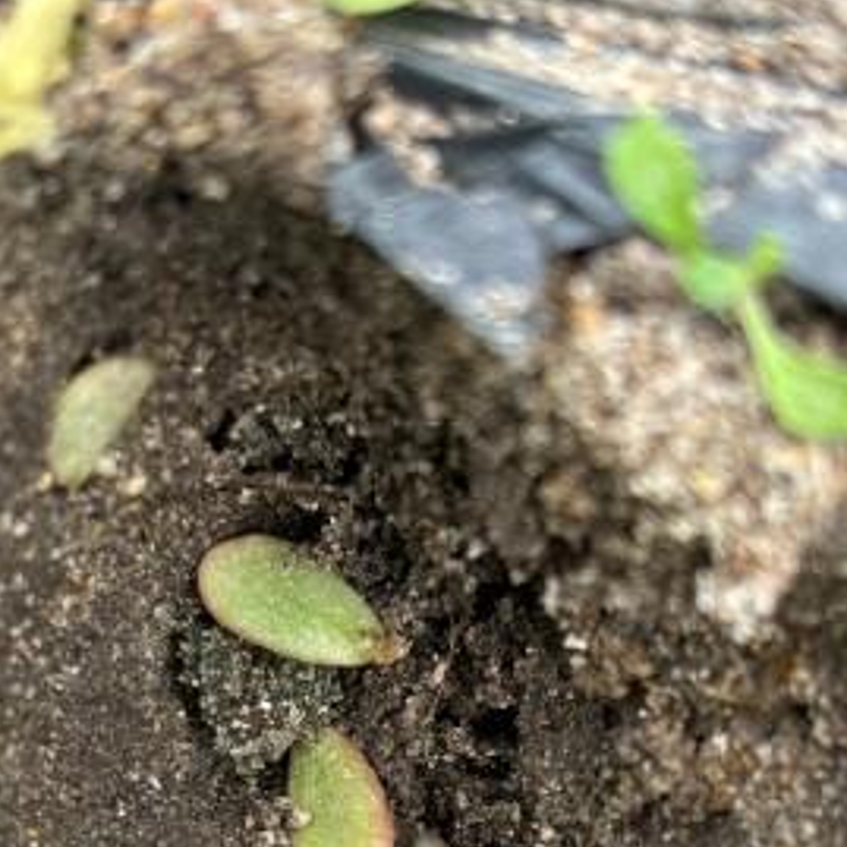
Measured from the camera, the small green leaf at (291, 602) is 7.4 inches away.
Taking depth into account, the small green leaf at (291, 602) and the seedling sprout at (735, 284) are 1.3 inches apart.
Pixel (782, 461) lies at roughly 6.9 inches from the camera.
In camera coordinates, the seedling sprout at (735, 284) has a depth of 6.7 inches.
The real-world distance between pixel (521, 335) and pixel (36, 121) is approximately 1.1 inches.
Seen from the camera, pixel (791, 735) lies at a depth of 7.2 inches.
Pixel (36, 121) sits 6.9 inches from the camera.
